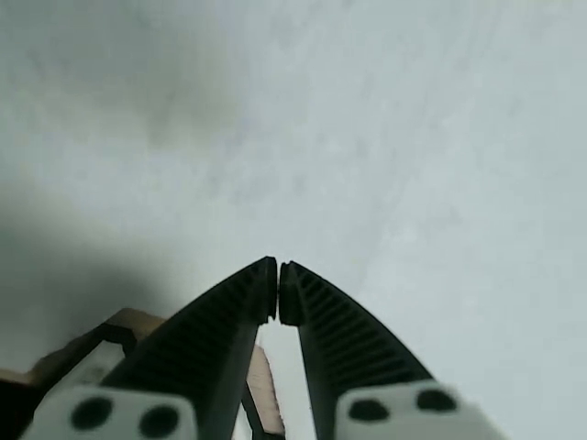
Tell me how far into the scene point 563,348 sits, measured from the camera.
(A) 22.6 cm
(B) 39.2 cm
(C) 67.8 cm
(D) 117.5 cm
A
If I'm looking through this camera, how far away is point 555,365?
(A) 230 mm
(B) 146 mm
A
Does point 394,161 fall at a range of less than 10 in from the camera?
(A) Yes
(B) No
A
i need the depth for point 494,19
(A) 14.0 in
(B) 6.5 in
B
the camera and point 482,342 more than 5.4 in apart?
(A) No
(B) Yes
B
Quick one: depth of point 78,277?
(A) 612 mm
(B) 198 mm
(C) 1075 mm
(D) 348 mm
B
